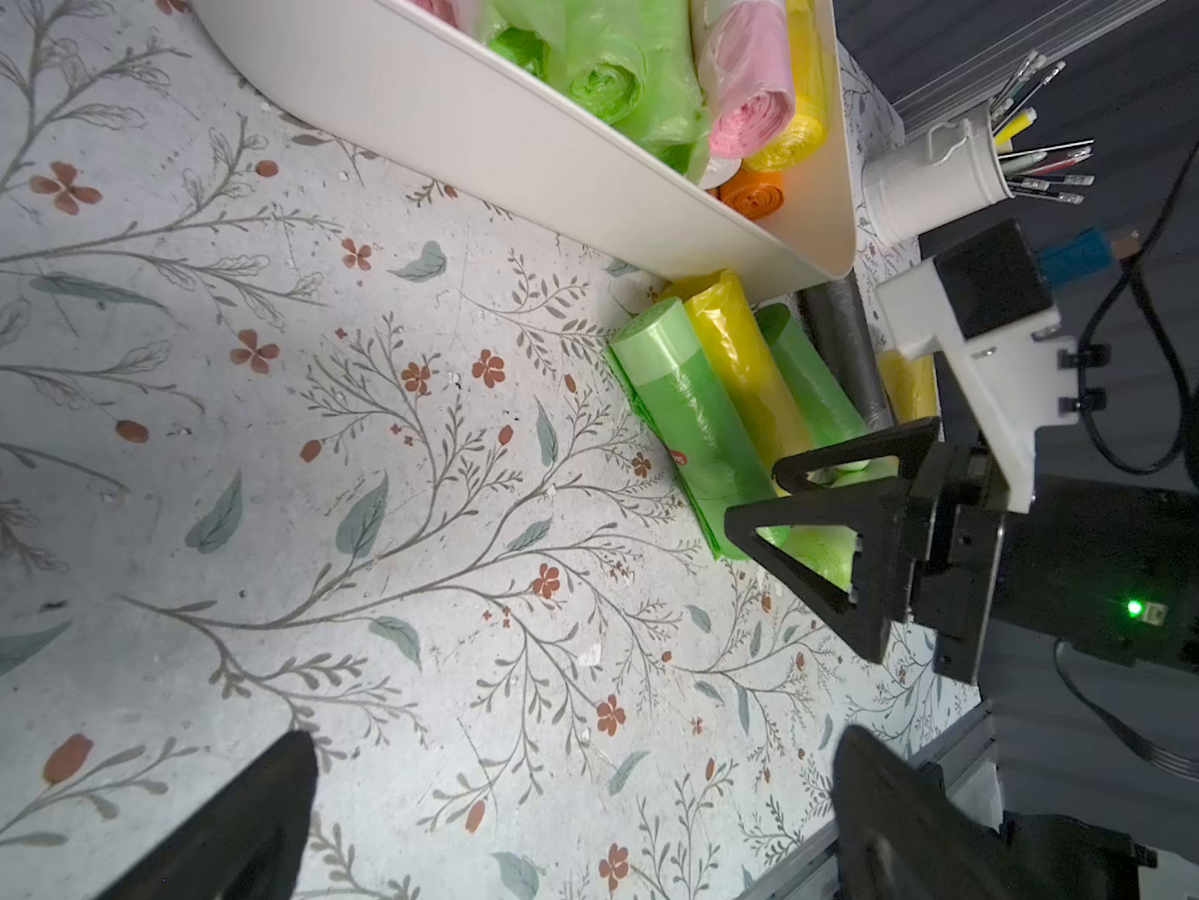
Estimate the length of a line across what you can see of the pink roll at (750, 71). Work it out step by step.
Actual size: about 4.6 cm
Edges: (699, 77), (791, 67)
Size in pixels = sqrt((791 - 699)^2 + (77 - 67)^2) = 93 px
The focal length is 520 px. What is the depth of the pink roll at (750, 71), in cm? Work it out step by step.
Depth = focal length * actual size / size in pixels = 520 * 4.6 / 93 = 25.7 cm
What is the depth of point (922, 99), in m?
0.71
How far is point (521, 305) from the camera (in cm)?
25.4
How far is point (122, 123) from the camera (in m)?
0.16
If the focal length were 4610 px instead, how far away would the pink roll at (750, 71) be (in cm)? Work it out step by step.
Depth = focal length * actual size / size in pixels = 4610 * 4.6 / 93 = 228.0 cm
